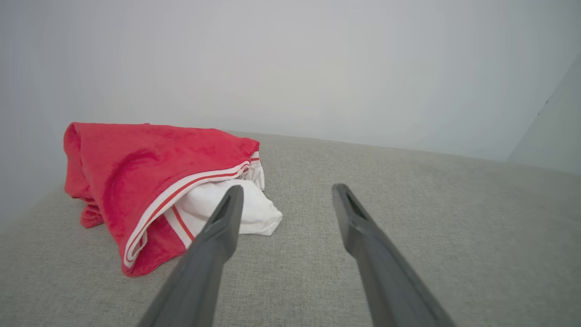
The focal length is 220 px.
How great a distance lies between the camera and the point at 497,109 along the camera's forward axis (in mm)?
591

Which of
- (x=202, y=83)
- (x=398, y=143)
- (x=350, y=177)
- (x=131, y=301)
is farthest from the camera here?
(x=398, y=143)

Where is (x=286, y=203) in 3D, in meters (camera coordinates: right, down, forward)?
(-0.003, 0.057, 0.279)

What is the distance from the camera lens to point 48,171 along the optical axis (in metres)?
0.628

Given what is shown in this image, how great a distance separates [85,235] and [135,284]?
94 mm

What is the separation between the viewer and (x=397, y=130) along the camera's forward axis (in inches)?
24.24

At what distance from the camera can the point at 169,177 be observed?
21.8 cm

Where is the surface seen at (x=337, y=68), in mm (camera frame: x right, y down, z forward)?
(114, -210, 529)

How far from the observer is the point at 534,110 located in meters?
0.594

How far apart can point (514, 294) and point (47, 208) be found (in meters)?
0.523

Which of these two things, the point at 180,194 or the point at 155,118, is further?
the point at 155,118

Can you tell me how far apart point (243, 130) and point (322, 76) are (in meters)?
0.246

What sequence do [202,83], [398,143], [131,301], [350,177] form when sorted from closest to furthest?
[131,301] → [350,177] → [202,83] → [398,143]

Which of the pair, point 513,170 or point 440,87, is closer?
point 513,170

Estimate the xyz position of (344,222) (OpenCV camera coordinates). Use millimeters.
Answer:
(21, 24, 84)

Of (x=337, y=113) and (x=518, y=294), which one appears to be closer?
(x=518, y=294)

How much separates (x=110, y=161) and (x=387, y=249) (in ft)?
0.776

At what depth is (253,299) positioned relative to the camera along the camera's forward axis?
0.188 m

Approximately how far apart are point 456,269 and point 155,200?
0.980 feet

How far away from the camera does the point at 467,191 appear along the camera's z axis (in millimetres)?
330

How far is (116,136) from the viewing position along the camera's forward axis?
21.7 centimetres

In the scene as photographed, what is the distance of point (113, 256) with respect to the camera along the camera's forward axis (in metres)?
0.210

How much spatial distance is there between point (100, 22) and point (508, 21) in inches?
36.11
